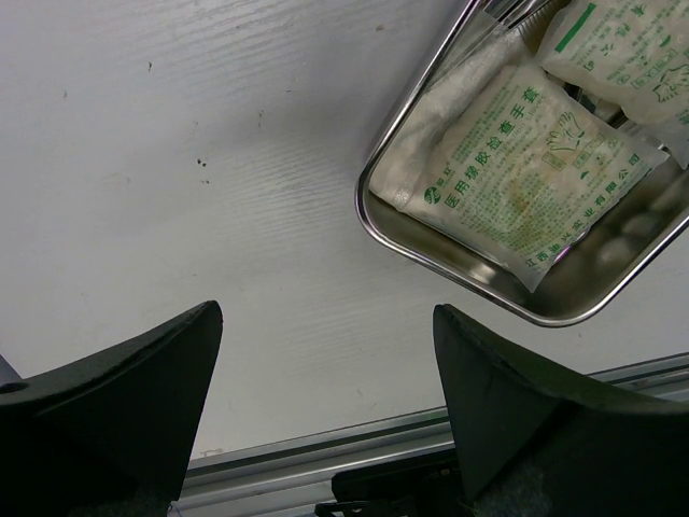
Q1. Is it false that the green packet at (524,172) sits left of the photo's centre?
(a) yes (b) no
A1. a

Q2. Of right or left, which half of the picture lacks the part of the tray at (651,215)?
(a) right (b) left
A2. b

